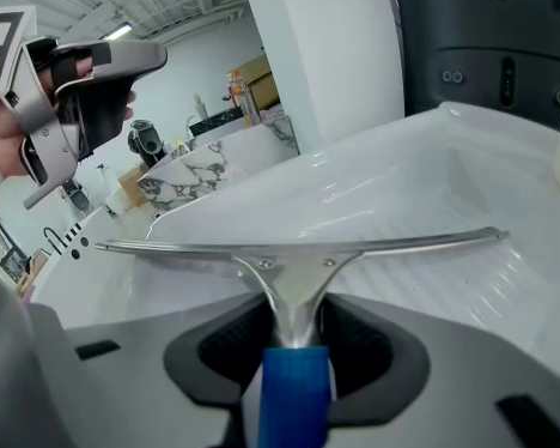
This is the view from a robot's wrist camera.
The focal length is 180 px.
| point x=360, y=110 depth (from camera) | 0.297 m |
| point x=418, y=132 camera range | 0.181 m |
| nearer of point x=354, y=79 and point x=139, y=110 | point x=354, y=79 |
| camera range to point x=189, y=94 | 2.808 m |
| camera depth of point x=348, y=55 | 0.228 m |
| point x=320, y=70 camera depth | 0.238 m |
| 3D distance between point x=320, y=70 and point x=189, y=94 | 3.851 m |
